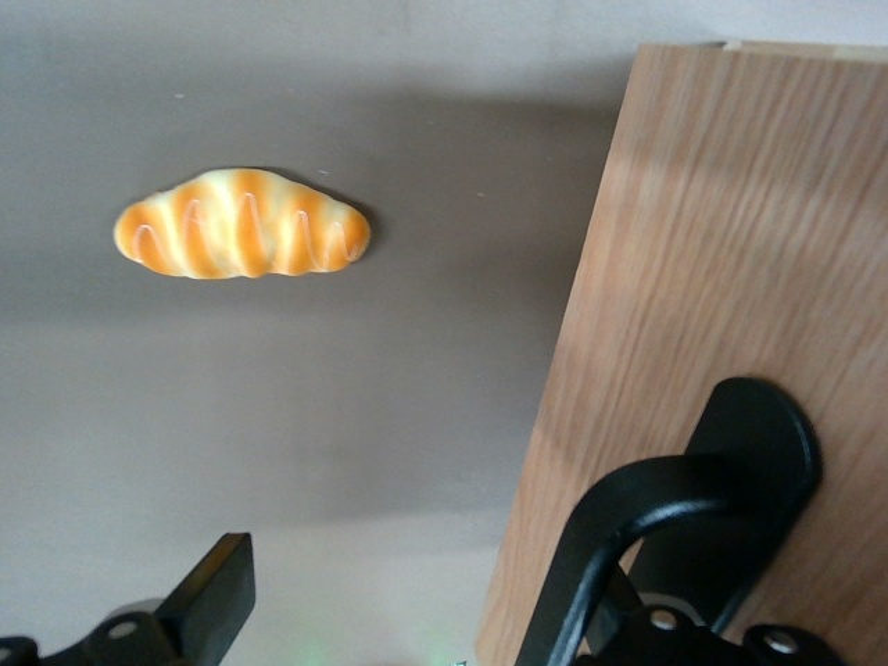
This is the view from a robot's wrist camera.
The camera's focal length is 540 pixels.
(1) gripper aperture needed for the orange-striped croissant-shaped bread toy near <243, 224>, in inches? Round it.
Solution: 2
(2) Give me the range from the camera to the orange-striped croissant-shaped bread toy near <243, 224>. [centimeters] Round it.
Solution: 29
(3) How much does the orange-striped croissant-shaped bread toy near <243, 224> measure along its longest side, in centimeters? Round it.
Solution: 14
